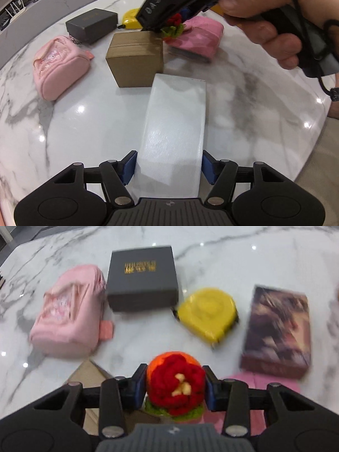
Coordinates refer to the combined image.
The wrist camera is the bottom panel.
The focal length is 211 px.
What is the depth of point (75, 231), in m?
0.41
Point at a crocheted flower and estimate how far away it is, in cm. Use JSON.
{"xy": [175, 388], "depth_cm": 11.0}
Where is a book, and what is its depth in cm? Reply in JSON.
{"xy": [276, 328], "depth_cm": 15.5}
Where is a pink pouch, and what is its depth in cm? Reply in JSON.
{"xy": [69, 311], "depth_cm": 20.5}
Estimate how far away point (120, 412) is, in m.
0.07
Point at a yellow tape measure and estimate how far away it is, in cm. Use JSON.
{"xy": [207, 314], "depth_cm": 19.5}
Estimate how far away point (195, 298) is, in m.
0.21
